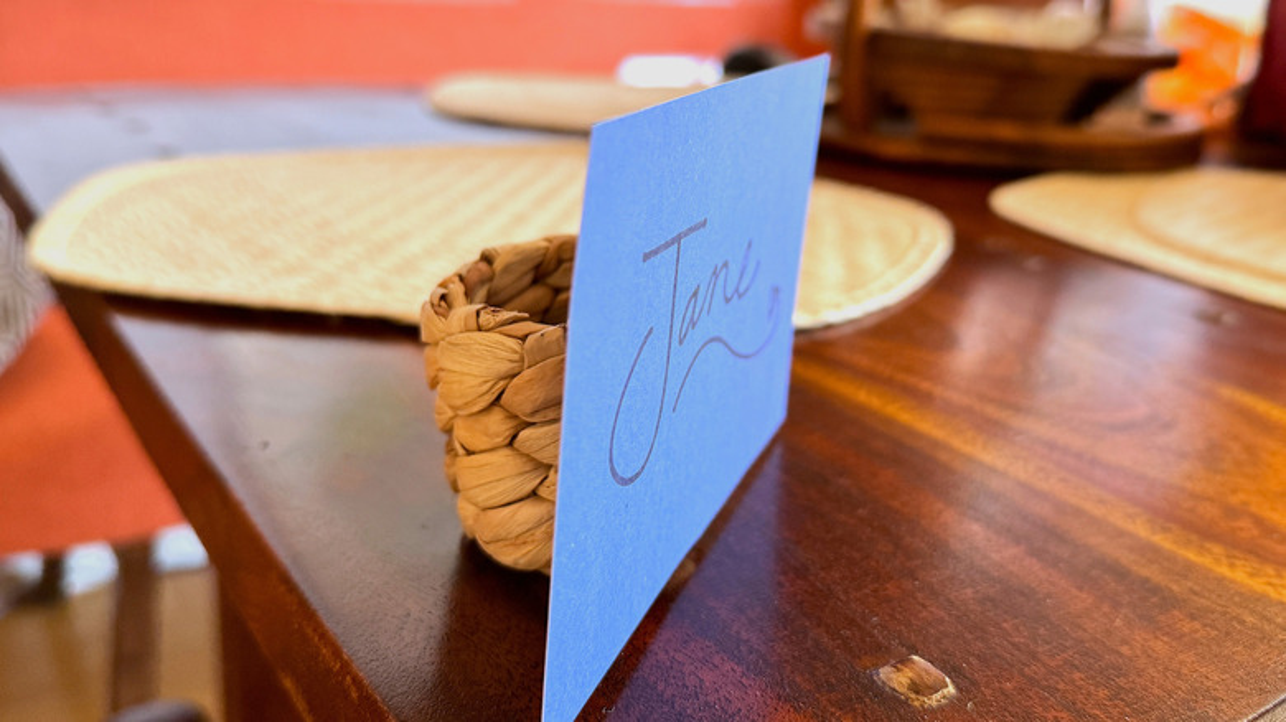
Distance of the tan placemat seen at x=413, y=228 from the lens in inches? Tell me briefly.

Close to 26.2 inches.

From the viewpoint of this shot, is pixel x=991, y=548 under 8 inches away? Write 1 for yes and 0 for no.

0

Between pixel x=281, y=436 and pixel x=444, y=620, which is nearer the lens? Tell me briefly.

Should be pixel x=444, y=620.

